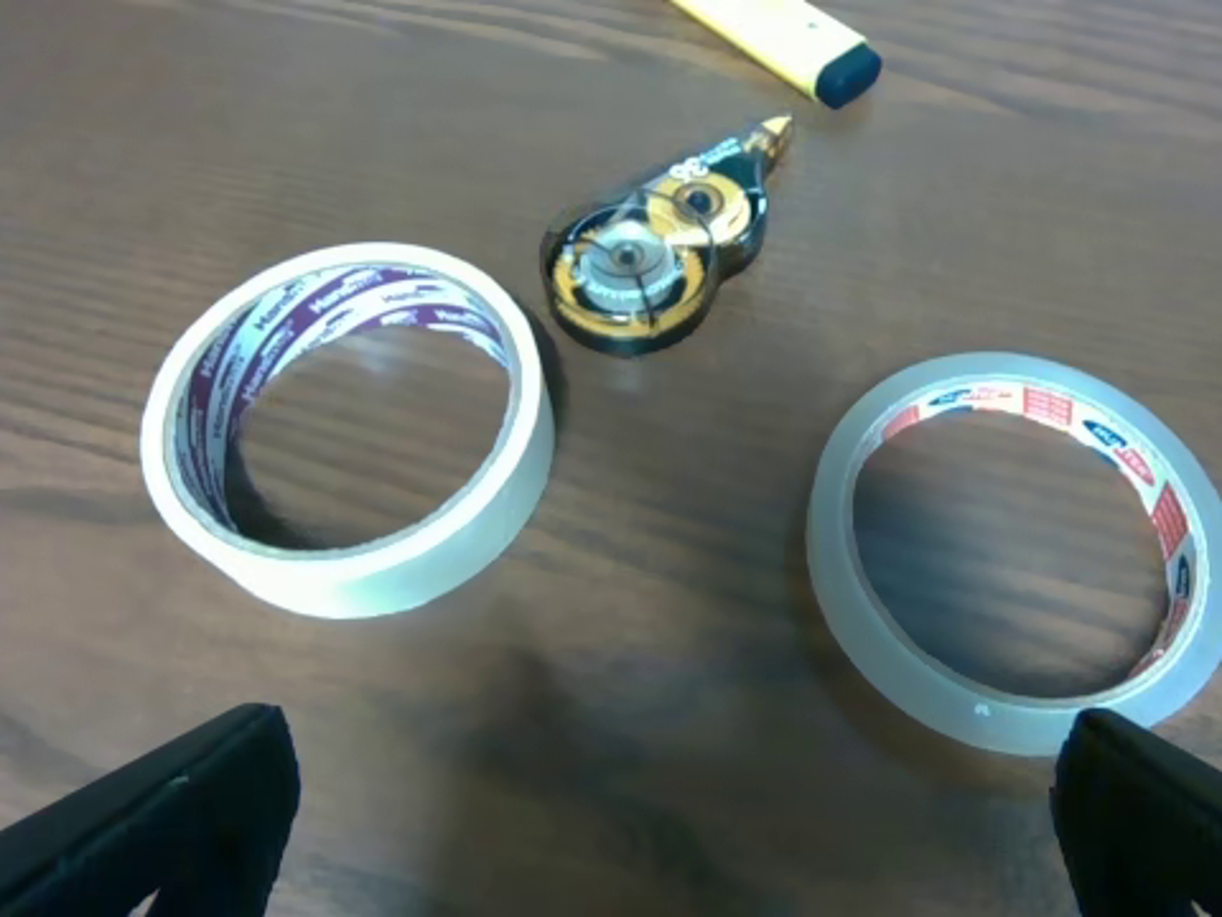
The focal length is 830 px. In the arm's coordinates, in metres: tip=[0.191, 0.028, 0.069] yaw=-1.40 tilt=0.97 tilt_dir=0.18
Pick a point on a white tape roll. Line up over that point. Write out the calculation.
White tape roll: pixel (352, 289)
Where the gripper would land: (663, 825)
Error right in the picture ≈ -0.082 m
Error up in the picture ≈ 0.126 m
Picture right, in the arm's axes = (cos(yaw), sin(yaw)) = (cos(-1.40), sin(-1.40)) = (0.170, -0.985)
Picture up, in the arm's axes = (-sin(yaw), cos(yaw)) = (0.985, 0.170)
Move = error right * picture right + error up * picture up = -0.082 * (0.170, -0.985) + 0.126 * (0.985, 0.170) = (0.110, 0.102) m
Goal = tip + move = (0.191, 0.028) + (0.110, 0.102) = (0.301, 0.130) m
Length of the move = sqrt(0.110^2 + 0.102^2) = 0.150 m
Already lined up (within 0.02 m)? 0.150 >= 0.02, so no
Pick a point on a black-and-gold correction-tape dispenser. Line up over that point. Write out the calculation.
Black-and-gold correction-tape dispenser: pixel (642, 250)
Where the gripper would land: (663, 825)
Error right in the picture ≈ -0.007 m
Error up in the picture ≈ 0.140 m
Picture right, in the arm's axes = (cos(yaw), sin(yaw)) = (cos(-1.40), sin(-1.40)) = (0.170, -0.985)
Picture up, in the arm's axes = (-sin(yaw), cos(yaw)) = (0.985, 0.170)
Move = error right * picture right + error up * picture up = -0.007 * (0.170, -0.985) + 0.140 * (0.985, 0.170) = (0.137, 0.031) m
Goal = tip + move = (0.191, 0.028) + (0.137, 0.031) = (0.328, 0.059) m
Length of the move = sqrt(0.137^2 + 0.031^2) = 0.140 m
Already lined up (within 0.02 m)? 0.140 >= 0.02, so no
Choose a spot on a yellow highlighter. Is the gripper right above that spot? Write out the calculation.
Yellow highlighter: pixel (777, 42)
Where the gripper would land: (663, 825)
Error right in the picture ≈ 0.034 m
Error up in the picture ≈ 0.232 m
Picture right, in the arm's axes = (cos(yaw), sin(yaw)) = (cos(-1.40), sin(-1.40)) = (0.170, -0.985)
Picture up, in the arm's axes = (-sin(yaw), cos(yaw)) = (0.985, 0.170)
Move = error right * picture right + error up * picture up = 0.034 * (0.170, -0.985) + 0.232 * (0.985, 0.170) = (0.234, 0.006) m
Goal = tip + move = (0.191, 0.028) + (0.234, 0.006) = (0.425, 0.034) m
Length of the move = sqrt(0.234^2 + 0.006^2) = 0.234 m
Lined up (within 0.02 m)? 0.234 >= 0.02, so no
